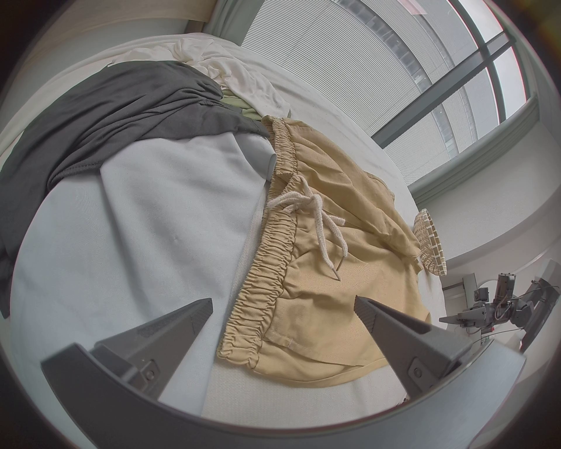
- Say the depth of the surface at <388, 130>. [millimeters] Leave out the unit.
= 1003
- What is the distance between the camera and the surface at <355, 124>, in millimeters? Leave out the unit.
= 891
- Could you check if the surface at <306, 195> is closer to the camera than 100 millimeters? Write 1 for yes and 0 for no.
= 0
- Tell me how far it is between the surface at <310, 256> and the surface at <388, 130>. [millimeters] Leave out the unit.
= 1513
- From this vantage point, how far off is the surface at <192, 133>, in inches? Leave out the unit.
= 4.6
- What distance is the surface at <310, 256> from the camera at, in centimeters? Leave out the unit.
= 14.4
